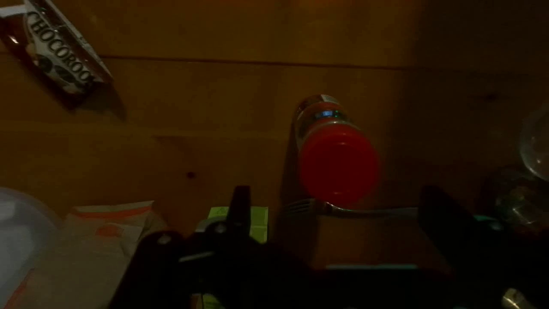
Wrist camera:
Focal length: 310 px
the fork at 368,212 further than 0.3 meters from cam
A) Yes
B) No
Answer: A)
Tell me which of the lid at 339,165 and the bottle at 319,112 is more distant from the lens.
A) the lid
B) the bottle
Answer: B)
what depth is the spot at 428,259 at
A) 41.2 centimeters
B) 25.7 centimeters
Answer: A)
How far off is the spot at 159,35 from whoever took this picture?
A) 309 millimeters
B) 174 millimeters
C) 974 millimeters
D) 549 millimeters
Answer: A)
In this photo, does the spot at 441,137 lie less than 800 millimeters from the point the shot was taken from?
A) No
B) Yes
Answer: B)
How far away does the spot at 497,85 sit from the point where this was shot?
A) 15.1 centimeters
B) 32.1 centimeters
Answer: B)
